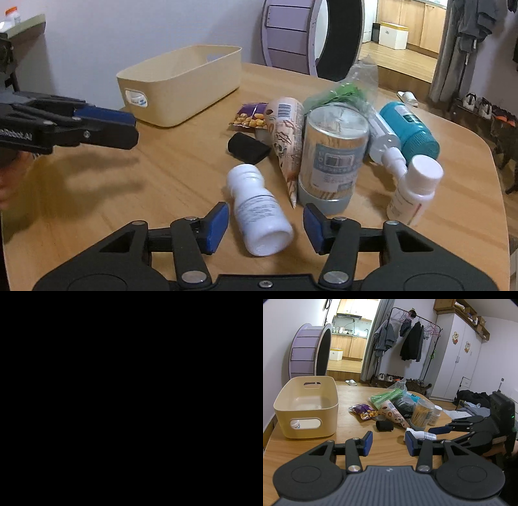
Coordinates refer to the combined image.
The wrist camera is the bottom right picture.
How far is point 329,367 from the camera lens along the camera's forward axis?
2065 mm

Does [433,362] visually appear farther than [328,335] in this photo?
Yes

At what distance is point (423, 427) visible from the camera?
11.72 inches

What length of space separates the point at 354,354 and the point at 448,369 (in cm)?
259.7

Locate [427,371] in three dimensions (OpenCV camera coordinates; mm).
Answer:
(768, -685, 2247)

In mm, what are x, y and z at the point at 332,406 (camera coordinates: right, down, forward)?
(-155, 2, 294)

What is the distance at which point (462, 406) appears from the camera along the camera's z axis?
1.231 meters

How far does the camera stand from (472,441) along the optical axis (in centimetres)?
16.1

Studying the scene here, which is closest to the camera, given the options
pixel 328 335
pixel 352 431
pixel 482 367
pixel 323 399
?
pixel 352 431

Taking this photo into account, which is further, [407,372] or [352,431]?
[407,372]

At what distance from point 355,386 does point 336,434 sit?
0.301 metres

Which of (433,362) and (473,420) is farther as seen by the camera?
(433,362)

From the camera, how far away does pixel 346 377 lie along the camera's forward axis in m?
2.043

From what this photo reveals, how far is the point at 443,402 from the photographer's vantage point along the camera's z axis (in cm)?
235.2

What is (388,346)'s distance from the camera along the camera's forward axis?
1.658 meters

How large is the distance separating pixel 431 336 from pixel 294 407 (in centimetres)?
251.3

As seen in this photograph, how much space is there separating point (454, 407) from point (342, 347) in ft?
11.004

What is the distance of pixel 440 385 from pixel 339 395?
2.148 meters

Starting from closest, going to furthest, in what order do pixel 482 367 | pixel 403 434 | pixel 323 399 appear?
pixel 403 434 → pixel 323 399 → pixel 482 367

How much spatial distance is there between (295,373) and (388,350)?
64.72 inches

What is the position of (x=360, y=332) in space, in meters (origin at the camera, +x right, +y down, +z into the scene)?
(-0.943, -2.396, 3.269)

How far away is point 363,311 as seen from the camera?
270.9 centimetres

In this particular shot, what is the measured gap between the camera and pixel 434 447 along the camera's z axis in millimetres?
90
